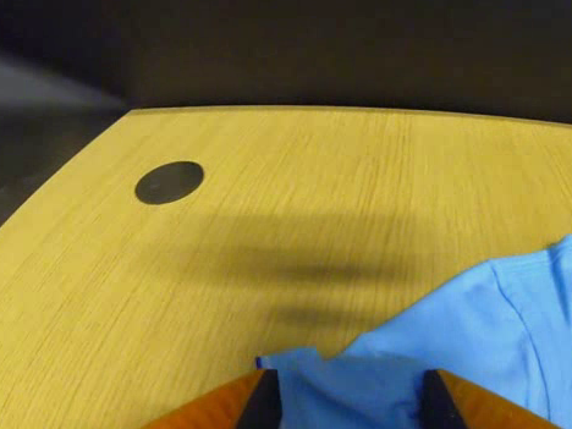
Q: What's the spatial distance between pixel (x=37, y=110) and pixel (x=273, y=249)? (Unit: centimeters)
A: 31.4 centimeters
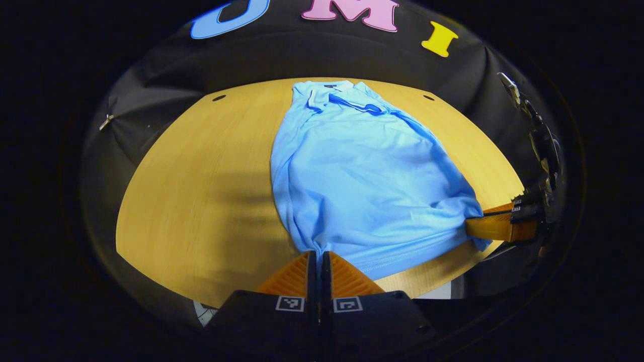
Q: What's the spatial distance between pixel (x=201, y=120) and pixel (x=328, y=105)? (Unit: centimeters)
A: 33.6 centimeters
